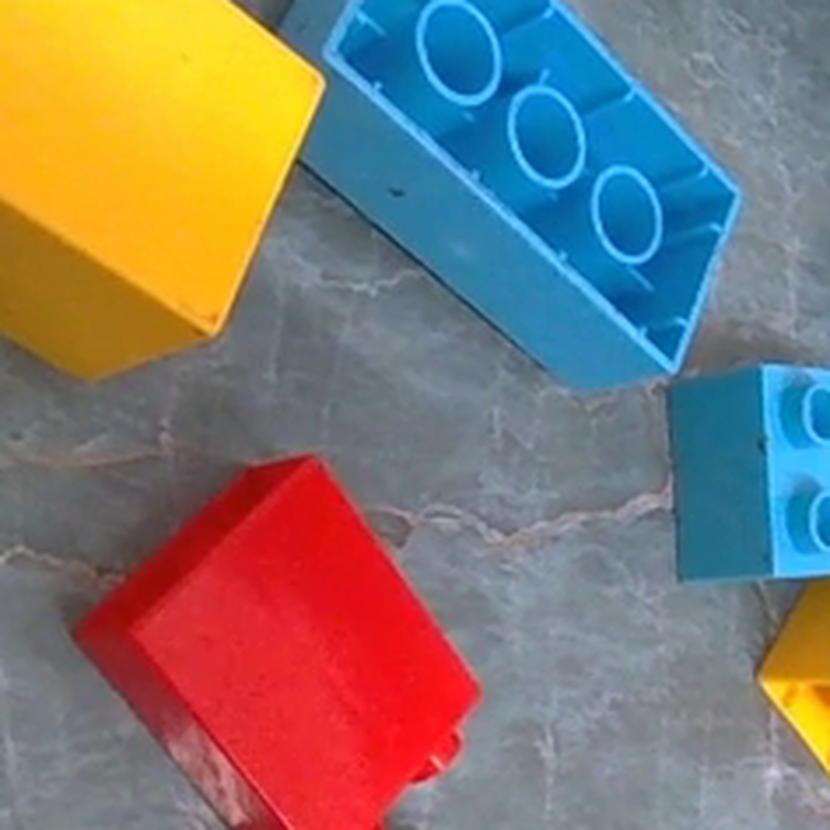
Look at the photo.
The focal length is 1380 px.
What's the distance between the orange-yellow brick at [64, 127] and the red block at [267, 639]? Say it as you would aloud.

two inches

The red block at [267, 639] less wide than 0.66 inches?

no

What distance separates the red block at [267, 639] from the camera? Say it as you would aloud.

six inches

